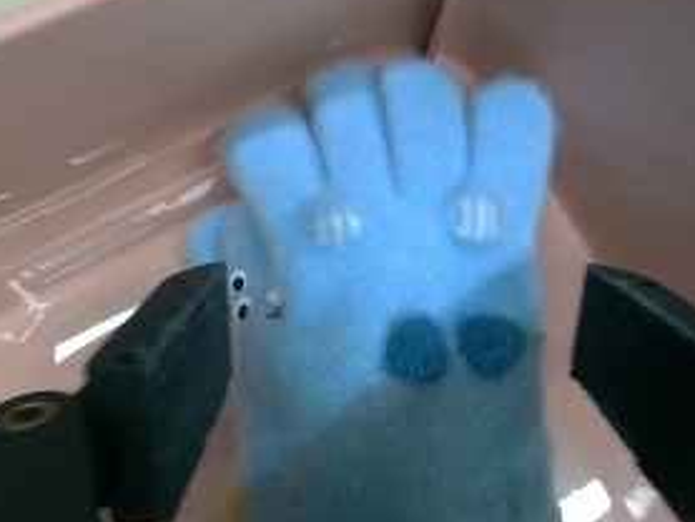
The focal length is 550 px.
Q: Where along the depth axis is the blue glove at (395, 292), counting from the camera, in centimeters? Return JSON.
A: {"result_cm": 9.1}
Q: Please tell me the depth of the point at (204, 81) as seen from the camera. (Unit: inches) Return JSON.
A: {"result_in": 4.9}
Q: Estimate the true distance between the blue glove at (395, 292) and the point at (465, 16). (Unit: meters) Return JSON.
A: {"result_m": 0.088}
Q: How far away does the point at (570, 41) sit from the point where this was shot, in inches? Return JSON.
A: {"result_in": 4.7}
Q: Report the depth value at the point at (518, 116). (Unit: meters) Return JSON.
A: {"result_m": 0.121}
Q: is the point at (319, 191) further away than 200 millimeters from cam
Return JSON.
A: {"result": false}
